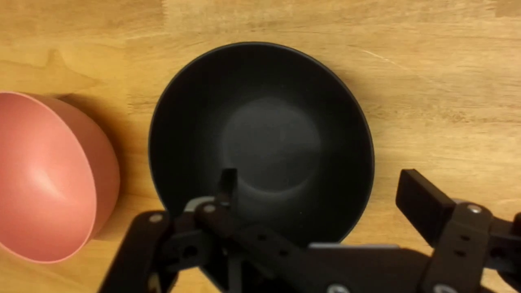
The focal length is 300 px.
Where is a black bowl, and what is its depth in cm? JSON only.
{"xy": [259, 114], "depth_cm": 27.7}
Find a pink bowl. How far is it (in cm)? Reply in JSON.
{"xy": [58, 162], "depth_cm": 35.1}
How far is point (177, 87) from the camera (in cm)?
22.9
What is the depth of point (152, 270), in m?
0.085
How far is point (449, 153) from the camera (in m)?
0.246
